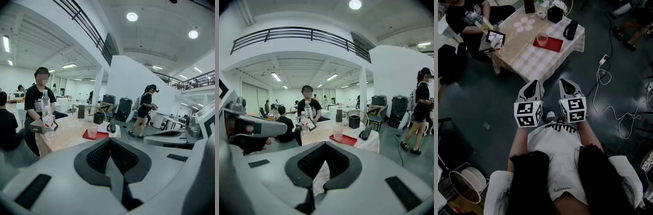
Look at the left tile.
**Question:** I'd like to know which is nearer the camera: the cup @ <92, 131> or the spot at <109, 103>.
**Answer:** The cup @ <92, 131> is the nearer one.

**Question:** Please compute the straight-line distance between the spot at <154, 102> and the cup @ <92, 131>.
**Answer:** My estimate is 363.7 centimeters.

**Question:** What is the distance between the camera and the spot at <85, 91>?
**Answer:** I'd estimate 492.8 centimeters.

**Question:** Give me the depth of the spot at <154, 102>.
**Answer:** 289.6 centimeters or so.

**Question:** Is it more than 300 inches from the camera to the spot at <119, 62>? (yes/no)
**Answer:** no

